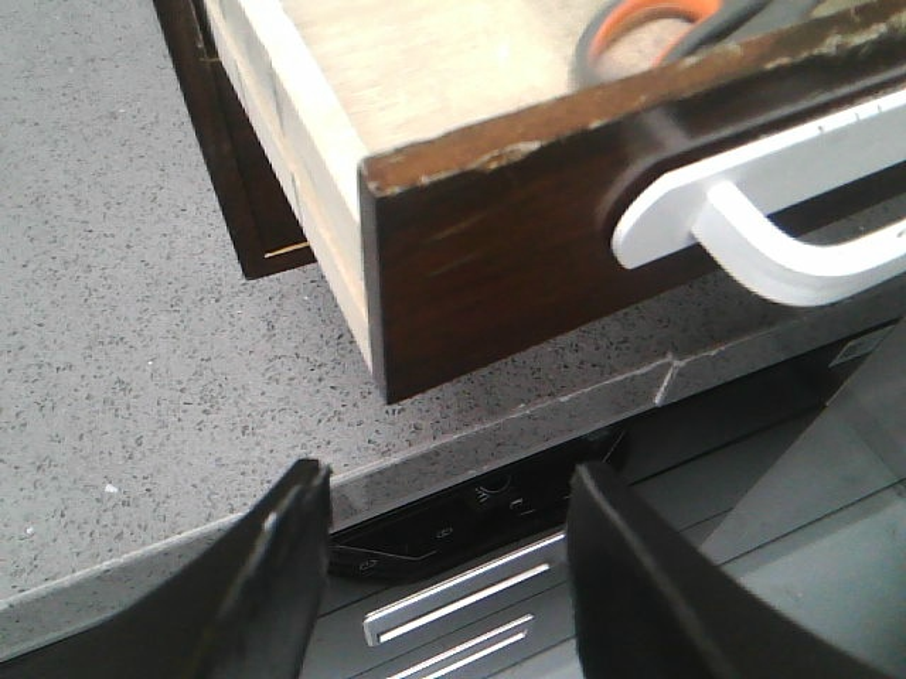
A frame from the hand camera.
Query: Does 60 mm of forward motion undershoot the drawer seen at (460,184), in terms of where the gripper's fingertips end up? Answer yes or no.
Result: No
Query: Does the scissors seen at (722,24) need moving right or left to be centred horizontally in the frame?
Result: Left
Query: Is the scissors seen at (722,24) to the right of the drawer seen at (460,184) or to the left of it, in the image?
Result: Right
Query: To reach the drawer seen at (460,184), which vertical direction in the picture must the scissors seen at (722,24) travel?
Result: Down
